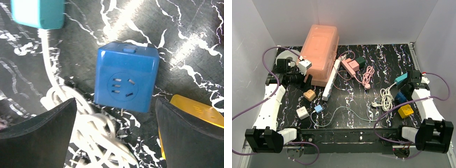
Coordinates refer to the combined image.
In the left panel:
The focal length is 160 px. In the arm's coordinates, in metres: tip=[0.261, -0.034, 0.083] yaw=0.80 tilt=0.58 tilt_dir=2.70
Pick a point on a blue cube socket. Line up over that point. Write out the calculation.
Blue cube socket: at (125, 81)
Where the gripper would land: (118, 94)
Error right in the picture: about 0.007 m
Error up in the picture: about 0.014 m
Picture right, in the arm's axes = (cos(yaw), sin(yaw)) = (cos(0.80), sin(0.80)) = (0.697, 0.717)
Picture up, in the arm's axes = (-sin(yaw), cos(yaw)) = (-0.717, 0.697)
Move = error right * picture right + error up * picture up = 0.007 * (0.697, 0.717) + 0.014 * (-0.717, 0.697) = (-0.005, 0.015) m
Target = tip + move = (0.261, -0.034) + (-0.005, 0.015) = (0.256, -0.019) m
Distance to move = sqrt((-0.005)^2 + 0.015^2) = 0.016 m
Lined up before moving (within 0.02 m)? 0.016 < 0.02, so yes
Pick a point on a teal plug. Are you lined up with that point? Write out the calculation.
Teal plug: at (37, 7)
Where the gripper would land: (118, 94)
Error right in the picture: about -0.084 m
Error up in the picture: about 0.084 m
Picture right, in the arm's axes = (cos(yaw), sin(yaw)) = (cos(0.80), sin(0.80)) = (0.697, 0.717)
Picture up, in the arm's axes = (-sin(yaw), cos(yaw)) = (-0.717, 0.697)
Move = error right * picture right + error up * picture up = -0.084 * (0.697, 0.717) + 0.084 * (-0.717, 0.697) = (-0.119, -0.002) m
Target = tip + move = (0.261, -0.034) + (-0.119, -0.002) = (0.142, -0.036) m
Distance to move = sqrt((-0.119)^2 + (-0.002)^2) = 0.119 m
Lined up (within 0.02 m)? 0.119 >= 0.02, so no
